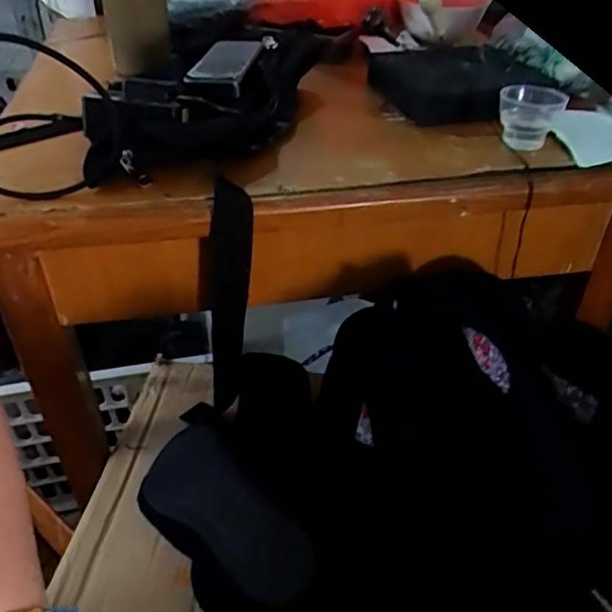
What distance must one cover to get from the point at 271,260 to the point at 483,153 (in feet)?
0.71

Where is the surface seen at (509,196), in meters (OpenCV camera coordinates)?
(0.173, -0.093, 0.495)

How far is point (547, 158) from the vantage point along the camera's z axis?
0.51 m

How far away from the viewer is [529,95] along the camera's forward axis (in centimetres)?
51.2

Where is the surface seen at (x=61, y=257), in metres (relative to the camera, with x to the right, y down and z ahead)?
(-0.187, -0.037, 0.447)

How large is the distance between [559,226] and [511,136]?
0.304 ft

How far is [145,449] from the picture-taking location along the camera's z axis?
0.60 meters

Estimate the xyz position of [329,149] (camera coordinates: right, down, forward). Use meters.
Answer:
(0.020, -0.135, 0.503)

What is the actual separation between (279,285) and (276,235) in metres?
0.07

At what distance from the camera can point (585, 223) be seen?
538 mm

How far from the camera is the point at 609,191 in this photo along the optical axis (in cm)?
51.6

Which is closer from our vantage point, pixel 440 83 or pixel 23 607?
pixel 23 607

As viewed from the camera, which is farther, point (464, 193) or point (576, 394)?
point (464, 193)

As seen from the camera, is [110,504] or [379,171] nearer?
[379,171]

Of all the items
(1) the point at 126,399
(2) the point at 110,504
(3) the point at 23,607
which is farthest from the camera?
(1) the point at 126,399

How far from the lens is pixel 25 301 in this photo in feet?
1.58

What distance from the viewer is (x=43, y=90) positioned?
1144 millimetres

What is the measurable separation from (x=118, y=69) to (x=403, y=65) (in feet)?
1.07

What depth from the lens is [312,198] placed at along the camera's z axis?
18.12 inches

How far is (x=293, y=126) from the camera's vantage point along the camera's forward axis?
52.2cm

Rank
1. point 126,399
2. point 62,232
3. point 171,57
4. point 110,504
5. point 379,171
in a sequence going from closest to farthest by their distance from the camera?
point 62,232
point 379,171
point 110,504
point 171,57
point 126,399

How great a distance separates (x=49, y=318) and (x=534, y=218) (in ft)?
1.40

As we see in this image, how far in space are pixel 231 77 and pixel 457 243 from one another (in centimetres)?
24.5
